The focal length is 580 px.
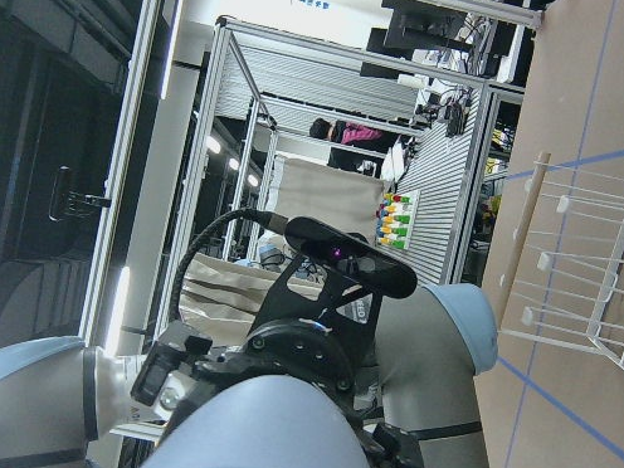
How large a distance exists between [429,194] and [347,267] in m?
2.28

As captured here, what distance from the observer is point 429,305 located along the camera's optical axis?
47.1 cm

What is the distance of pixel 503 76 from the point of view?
2.04m

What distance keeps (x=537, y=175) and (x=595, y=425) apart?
0.36 meters

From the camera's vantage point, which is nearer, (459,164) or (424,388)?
(424,388)

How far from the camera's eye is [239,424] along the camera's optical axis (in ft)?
0.48

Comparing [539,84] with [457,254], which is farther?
[457,254]

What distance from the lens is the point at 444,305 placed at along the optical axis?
472 millimetres

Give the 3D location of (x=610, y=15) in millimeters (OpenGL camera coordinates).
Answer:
(523, 383, -1002)

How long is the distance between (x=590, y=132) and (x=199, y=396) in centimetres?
92.6

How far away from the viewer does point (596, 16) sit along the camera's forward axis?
1064 mm

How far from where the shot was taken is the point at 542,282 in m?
1.05

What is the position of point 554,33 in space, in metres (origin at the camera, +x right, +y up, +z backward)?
(0.541, 0.449, -1.285)

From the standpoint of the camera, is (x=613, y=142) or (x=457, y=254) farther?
(x=457, y=254)

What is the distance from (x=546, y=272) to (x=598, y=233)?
6.94 inches

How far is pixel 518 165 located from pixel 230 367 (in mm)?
1181

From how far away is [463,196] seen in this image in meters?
2.03

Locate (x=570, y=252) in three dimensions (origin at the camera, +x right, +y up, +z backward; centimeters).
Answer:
(43.9, -3.1, -96.6)

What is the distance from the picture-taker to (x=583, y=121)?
1027 millimetres

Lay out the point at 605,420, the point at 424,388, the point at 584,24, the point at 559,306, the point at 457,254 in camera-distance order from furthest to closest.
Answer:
1. the point at 457,254
2. the point at 584,24
3. the point at 559,306
4. the point at 605,420
5. the point at 424,388

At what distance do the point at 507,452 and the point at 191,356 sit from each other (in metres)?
0.93

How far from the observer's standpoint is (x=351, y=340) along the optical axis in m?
0.37

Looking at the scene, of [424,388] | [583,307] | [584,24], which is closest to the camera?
[424,388]
